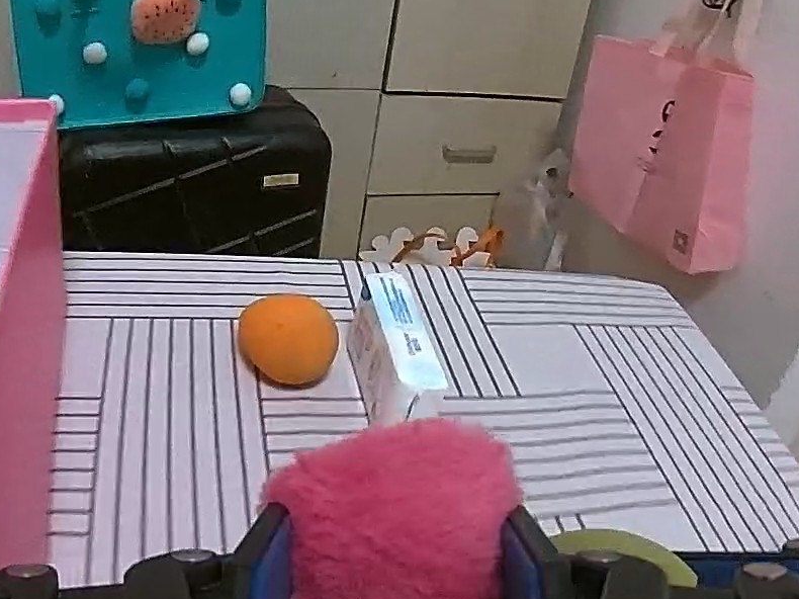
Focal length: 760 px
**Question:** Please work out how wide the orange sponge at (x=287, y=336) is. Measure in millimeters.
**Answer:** About 45 millimeters, judging by the image.

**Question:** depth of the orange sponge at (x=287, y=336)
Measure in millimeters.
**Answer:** The camera is 326 millimeters from the orange sponge at (x=287, y=336).

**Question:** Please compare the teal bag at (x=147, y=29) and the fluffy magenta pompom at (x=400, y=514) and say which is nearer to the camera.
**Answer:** The fluffy magenta pompom sits closer.

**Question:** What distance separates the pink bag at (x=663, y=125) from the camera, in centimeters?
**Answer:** The camera is 92.3 centimeters from the pink bag at (x=663, y=125).

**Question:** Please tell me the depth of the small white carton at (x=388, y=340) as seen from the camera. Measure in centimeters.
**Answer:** 31.3 centimeters.

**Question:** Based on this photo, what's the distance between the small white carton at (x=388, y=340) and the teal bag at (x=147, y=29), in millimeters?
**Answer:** roughly 616 millimeters

